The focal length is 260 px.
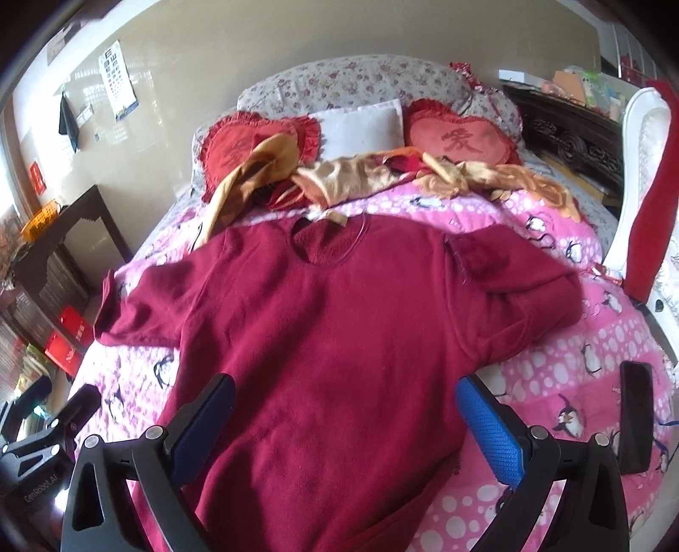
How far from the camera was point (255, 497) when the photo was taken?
175mm

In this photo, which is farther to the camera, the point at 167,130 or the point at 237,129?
the point at 167,130

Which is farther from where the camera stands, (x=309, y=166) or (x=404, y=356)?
(x=309, y=166)

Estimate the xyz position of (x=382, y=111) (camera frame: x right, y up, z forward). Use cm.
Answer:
(12.9, 60.9, 67.1)

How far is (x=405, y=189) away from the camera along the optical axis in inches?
16.17

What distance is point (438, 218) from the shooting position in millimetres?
339

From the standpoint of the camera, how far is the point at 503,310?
9.79 inches

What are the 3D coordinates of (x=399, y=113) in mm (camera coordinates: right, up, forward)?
(191, 617, 681)

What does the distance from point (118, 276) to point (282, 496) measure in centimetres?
51.7

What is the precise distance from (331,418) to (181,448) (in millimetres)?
171

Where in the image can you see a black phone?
(635, 421)

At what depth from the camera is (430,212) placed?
1.139 ft

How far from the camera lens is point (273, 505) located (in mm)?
170

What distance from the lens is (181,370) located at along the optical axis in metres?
0.25

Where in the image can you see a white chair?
(641, 178)

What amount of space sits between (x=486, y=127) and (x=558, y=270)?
2.312ft

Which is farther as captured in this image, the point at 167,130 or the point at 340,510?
the point at 167,130

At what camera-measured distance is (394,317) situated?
0.26m

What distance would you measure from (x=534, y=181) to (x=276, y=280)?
0.54 metres
